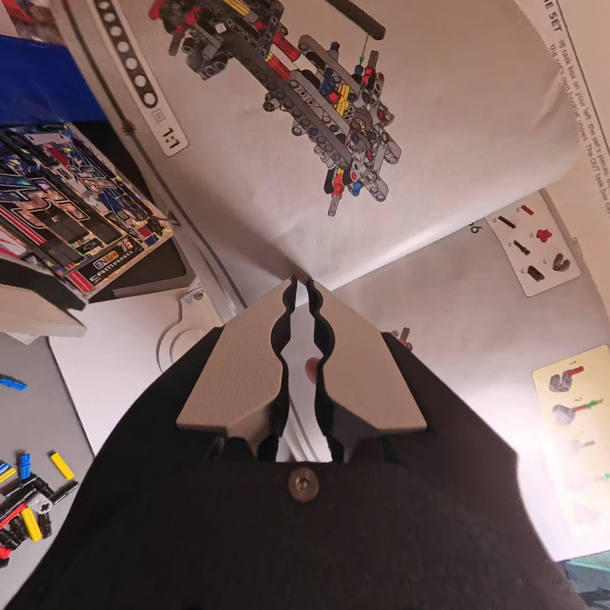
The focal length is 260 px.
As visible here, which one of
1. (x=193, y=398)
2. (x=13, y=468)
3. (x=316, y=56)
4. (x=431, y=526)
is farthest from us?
(x=13, y=468)

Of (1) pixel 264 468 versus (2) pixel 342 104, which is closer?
(1) pixel 264 468

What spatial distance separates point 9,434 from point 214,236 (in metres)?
0.212

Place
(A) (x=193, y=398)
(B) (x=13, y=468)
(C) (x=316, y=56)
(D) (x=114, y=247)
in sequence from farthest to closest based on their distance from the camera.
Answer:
(D) (x=114, y=247)
(B) (x=13, y=468)
(C) (x=316, y=56)
(A) (x=193, y=398)

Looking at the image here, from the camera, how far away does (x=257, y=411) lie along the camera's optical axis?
0.067 metres

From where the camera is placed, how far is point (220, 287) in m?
0.159

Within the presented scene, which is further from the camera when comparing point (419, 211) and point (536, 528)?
point (536, 528)

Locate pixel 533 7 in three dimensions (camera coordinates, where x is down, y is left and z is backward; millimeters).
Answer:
(-161, -124, -138)

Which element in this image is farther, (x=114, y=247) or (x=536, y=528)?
(x=114, y=247)

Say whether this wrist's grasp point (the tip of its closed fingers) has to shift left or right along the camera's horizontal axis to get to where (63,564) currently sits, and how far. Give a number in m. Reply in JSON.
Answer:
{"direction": "left", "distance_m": 0.041}

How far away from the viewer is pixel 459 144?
0.122 m

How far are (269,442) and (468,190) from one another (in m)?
0.342

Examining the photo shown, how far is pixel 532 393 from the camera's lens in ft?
0.491

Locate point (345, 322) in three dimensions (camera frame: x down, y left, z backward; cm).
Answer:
(0.7, -1.6, -9.9)

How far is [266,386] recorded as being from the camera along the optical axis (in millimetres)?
73

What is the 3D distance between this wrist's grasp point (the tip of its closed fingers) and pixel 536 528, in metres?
0.246

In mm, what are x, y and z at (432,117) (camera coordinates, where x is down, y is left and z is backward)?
(-88, -60, -120)

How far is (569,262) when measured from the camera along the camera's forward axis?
0.139 metres

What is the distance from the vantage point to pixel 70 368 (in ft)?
0.716

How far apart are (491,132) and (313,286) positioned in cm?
11.1

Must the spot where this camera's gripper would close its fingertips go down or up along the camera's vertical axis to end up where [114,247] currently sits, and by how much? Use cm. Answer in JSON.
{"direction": "up", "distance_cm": 4.8}

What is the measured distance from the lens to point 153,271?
1.002ft

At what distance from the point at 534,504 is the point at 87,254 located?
0.432m

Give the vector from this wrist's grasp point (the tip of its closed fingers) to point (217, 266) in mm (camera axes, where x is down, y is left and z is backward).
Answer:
(-9, 52, -1)

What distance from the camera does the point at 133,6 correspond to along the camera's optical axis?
4.82 inches

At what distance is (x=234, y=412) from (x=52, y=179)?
1.109ft

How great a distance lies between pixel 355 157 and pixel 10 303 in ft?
0.552
